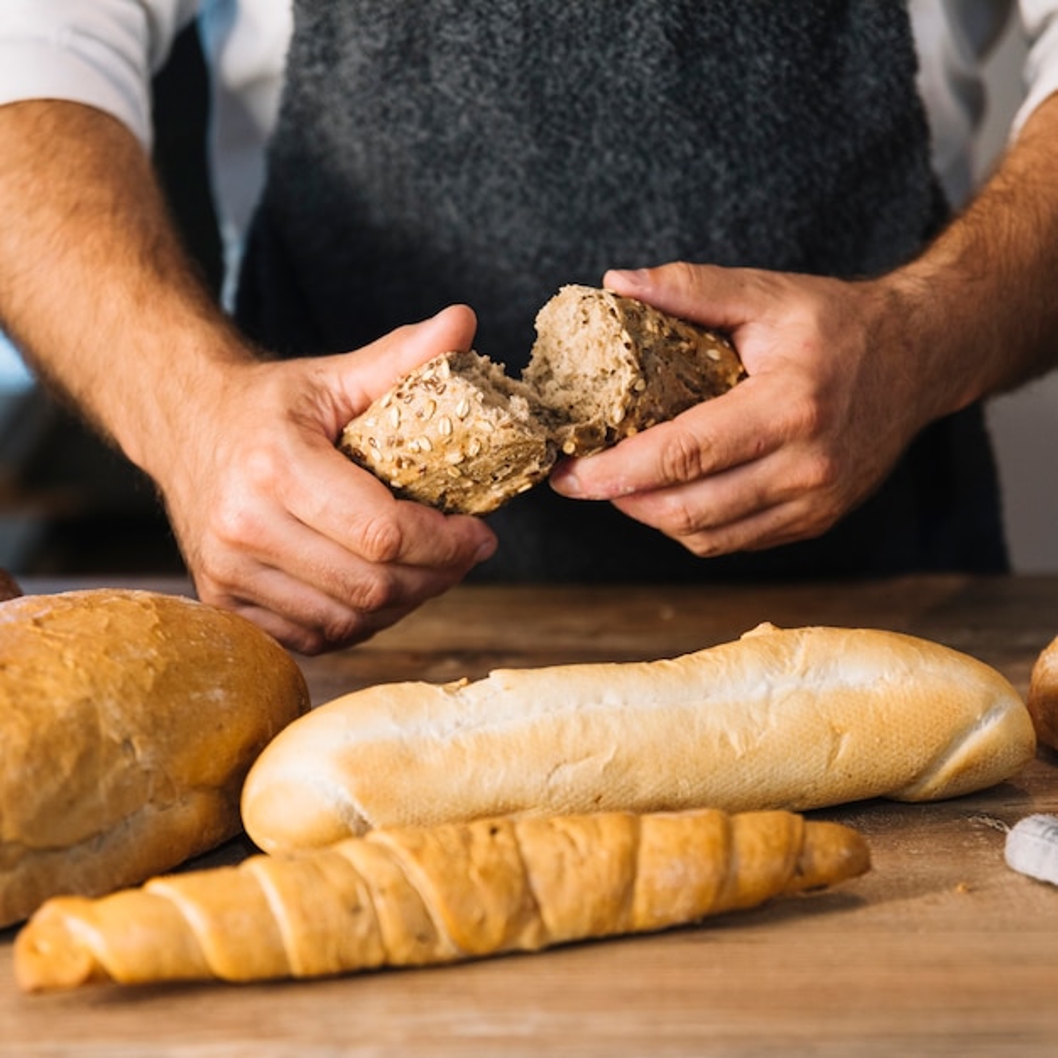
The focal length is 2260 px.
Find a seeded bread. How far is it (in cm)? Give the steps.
Location: (538, 411)
Endpoints: (355, 462), (720, 337)
Apparent size = √((720 - 355)² + (462 - 337)²) = 386 px
True size ≈ 15.5 cm
Distance from the camera = focal length · true size / apparent size = 2260 · 15.5 / 386 = 90.8 cm
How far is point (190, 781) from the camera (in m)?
0.808
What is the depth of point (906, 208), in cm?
117.5
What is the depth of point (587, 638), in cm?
111.9
